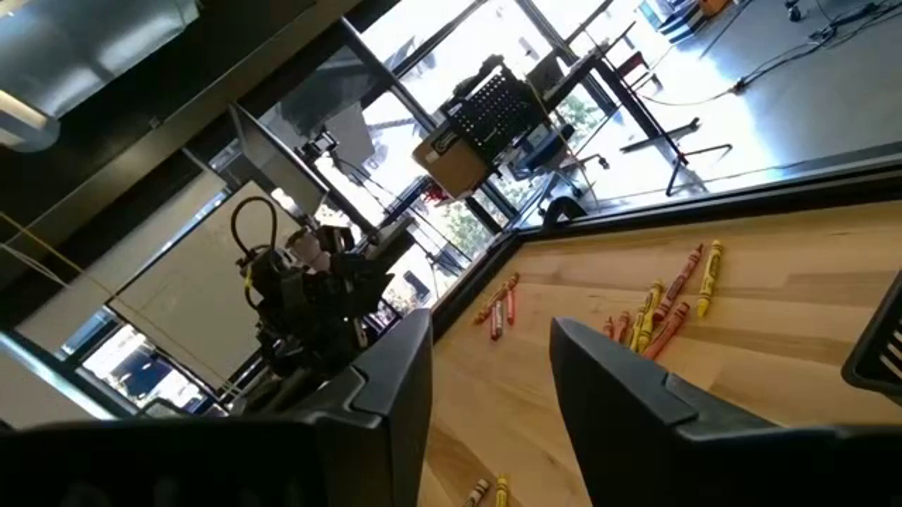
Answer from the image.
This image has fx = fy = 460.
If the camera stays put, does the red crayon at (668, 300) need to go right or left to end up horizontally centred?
Left.

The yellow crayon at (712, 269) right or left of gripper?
Right.

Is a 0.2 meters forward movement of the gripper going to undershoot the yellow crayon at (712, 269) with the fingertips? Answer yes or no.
Yes.

